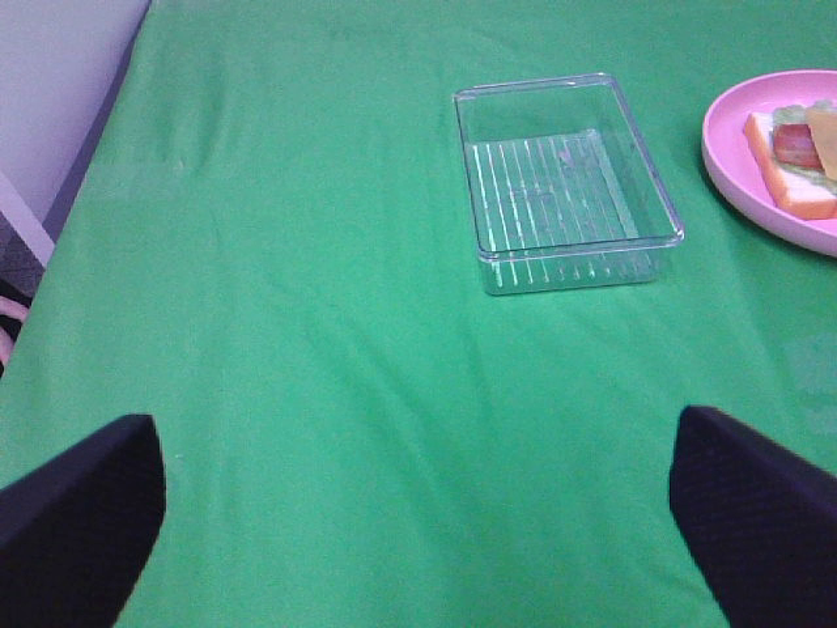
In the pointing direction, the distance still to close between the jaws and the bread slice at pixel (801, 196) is 35cm.
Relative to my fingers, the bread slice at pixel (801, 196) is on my right.
